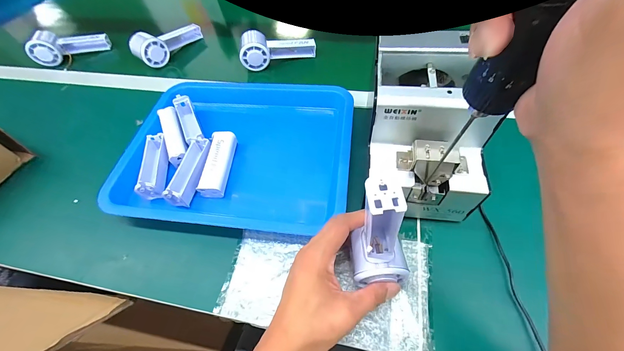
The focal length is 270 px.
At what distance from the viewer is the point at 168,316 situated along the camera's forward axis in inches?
20.23

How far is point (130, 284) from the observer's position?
1.106ft

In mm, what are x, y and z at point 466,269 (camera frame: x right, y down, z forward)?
(178, 108, 311)

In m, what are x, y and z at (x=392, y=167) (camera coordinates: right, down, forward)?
(0.089, -0.009, 0.300)

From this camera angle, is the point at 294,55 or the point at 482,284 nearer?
the point at 482,284

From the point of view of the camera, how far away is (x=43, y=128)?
45.9 centimetres

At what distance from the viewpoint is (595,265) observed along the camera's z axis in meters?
0.14

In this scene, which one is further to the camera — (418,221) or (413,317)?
(418,221)

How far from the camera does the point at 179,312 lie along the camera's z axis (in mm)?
529

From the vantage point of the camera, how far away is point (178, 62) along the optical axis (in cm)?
63.3

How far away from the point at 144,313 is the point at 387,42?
58.3 centimetres

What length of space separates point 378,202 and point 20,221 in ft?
1.69

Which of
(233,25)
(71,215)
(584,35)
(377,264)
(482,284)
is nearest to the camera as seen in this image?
(584,35)

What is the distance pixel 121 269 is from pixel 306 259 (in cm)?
25.6

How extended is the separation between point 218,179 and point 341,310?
0.23 m

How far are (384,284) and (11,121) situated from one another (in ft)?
2.06

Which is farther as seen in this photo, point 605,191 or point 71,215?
point 71,215

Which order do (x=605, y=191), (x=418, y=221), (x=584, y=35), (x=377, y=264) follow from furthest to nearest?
1. (x=418, y=221)
2. (x=377, y=264)
3. (x=605, y=191)
4. (x=584, y=35)

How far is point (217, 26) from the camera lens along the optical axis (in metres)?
1.04

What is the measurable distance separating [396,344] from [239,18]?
3.829 feet

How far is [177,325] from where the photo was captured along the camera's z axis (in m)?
0.52

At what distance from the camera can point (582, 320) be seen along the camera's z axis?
0.15 meters

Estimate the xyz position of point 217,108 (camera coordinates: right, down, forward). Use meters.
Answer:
(-0.176, -0.126, 0.505)
